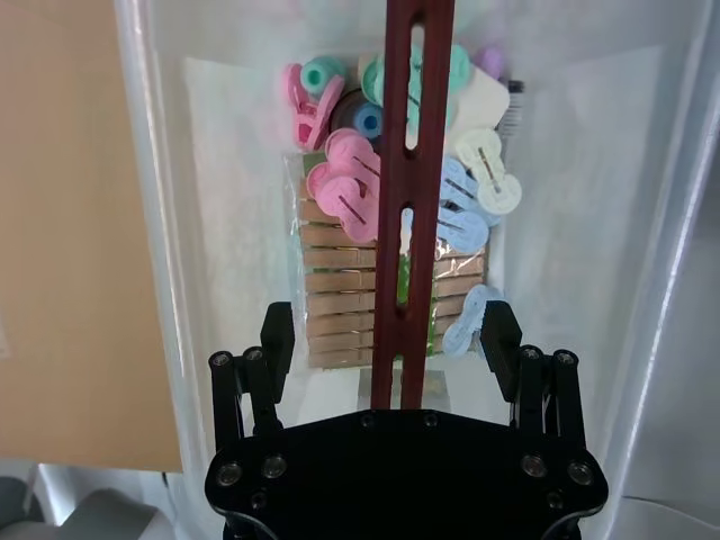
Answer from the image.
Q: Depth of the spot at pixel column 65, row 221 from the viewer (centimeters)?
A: 37.3 cm.
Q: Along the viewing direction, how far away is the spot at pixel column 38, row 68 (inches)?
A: 13.1 in.
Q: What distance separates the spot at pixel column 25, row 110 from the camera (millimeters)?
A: 343 mm.
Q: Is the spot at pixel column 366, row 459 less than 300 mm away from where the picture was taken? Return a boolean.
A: True
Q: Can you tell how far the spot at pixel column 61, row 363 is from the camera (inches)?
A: 16.6 in.
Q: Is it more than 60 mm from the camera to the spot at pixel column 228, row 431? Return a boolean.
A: True
